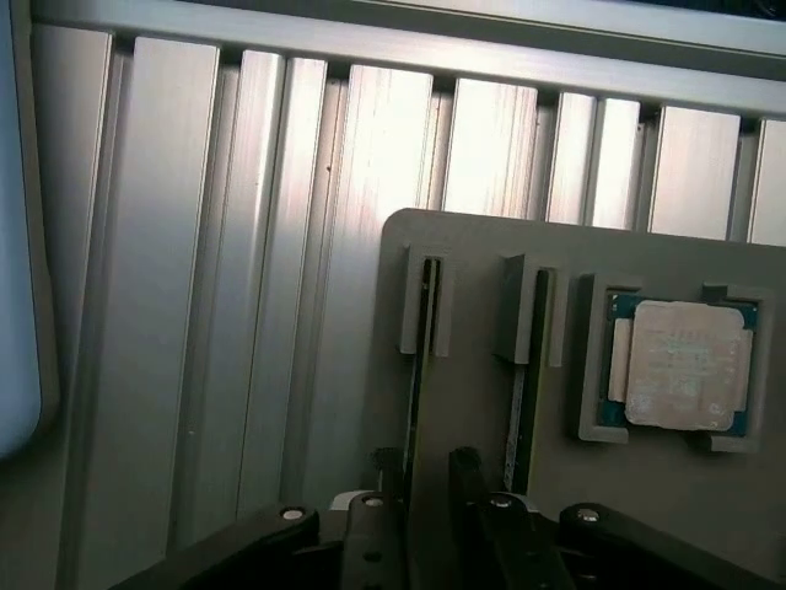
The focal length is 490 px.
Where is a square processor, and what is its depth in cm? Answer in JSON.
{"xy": [684, 365], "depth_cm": 16.3}
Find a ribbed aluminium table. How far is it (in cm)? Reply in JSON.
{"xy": [186, 307], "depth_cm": 18.0}
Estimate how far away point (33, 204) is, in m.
0.16
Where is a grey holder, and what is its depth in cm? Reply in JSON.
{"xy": [480, 253], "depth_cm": 17.6}
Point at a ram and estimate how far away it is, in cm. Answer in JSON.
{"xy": [421, 357], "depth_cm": 15.8}
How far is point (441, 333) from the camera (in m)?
0.15
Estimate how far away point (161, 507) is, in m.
0.18
